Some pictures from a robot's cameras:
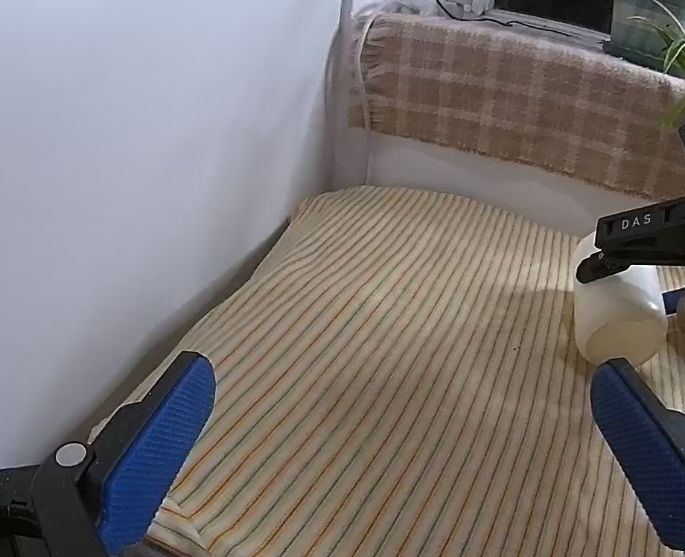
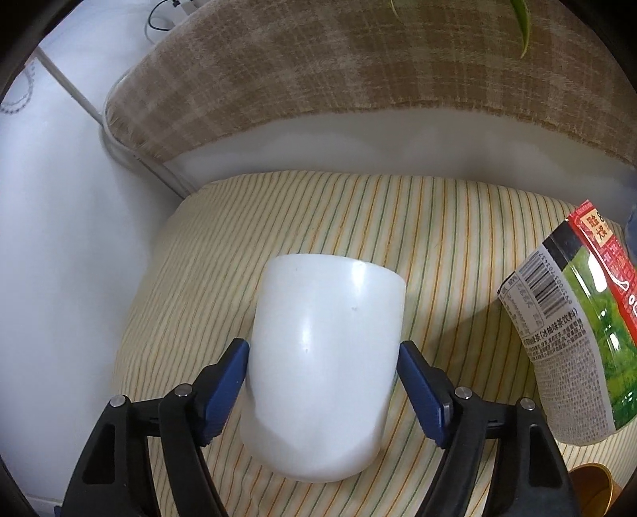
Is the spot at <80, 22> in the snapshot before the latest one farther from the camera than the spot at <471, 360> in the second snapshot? Yep.
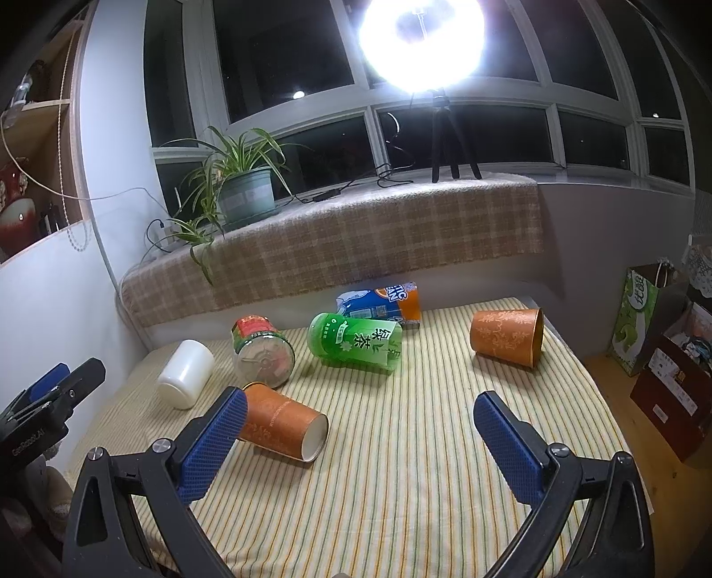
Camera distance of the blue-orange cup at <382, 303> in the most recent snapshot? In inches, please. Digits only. 15.9
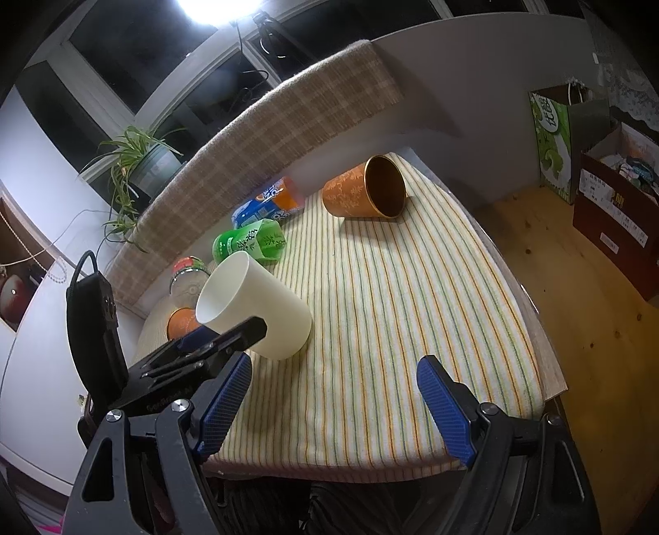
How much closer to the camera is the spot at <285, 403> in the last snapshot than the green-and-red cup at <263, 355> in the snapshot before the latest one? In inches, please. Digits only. 4.6
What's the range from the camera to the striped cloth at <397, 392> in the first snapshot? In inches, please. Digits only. 11.2
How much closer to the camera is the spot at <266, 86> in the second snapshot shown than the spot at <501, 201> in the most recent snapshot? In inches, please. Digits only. 13.6
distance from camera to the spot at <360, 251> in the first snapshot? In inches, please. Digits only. 16.4
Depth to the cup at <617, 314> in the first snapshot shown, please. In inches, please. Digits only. 10.9
